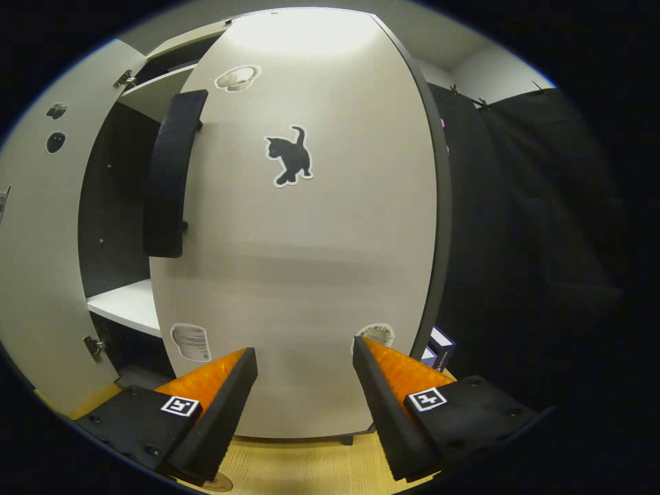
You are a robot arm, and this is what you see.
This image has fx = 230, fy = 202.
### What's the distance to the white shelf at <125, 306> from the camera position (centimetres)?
20.2

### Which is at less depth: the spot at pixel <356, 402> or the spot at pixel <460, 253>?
spot at pixel <356, 402>

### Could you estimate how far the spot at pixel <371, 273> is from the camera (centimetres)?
17.9

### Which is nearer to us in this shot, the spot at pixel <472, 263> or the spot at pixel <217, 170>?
spot at pixel <217, 170>

